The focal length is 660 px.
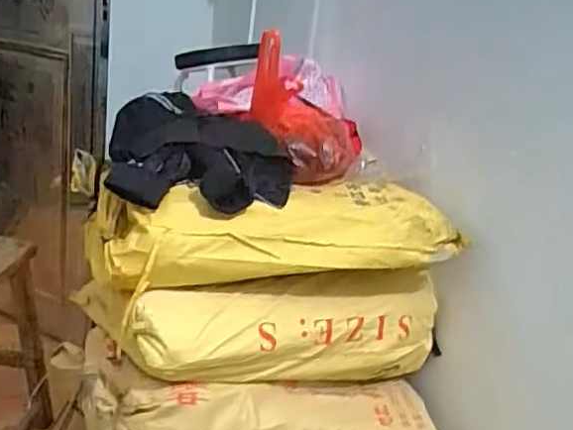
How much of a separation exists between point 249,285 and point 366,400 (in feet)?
1.18

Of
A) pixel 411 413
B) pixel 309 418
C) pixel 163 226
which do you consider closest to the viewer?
pixel 163 226

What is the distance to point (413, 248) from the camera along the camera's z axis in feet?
3.86

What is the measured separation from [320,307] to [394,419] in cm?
28.1

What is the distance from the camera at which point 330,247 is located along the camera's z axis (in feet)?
3.73

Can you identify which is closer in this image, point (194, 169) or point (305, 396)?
point (194, 169)

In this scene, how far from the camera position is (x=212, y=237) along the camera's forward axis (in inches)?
42.01

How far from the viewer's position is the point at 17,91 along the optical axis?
247.1cm

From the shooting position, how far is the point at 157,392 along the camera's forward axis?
3.503 ft

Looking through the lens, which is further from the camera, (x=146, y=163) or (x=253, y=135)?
(x=253, y=135)

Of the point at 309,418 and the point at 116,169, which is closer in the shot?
the point at 116,169

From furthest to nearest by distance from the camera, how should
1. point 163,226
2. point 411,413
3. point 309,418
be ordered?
point 411,413 → point 309,418 → point 163,226

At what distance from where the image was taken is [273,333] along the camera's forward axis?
3.687ft

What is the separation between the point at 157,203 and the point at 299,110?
40.5 cm

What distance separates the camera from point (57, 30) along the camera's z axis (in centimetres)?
211.8

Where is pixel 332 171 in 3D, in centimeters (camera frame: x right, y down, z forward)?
(8.7, -8.1, 124.6)

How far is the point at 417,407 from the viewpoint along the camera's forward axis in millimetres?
1306

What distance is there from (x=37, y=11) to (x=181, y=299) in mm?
1453

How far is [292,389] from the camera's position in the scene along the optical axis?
1.19 metres

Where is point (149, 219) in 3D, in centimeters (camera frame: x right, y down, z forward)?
(-21.8, 0.7, 104.2)

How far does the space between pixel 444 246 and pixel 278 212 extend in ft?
1.05

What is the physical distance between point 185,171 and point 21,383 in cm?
118.7

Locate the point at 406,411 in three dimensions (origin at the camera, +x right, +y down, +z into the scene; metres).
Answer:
(0.236, 0.386, 1.293)
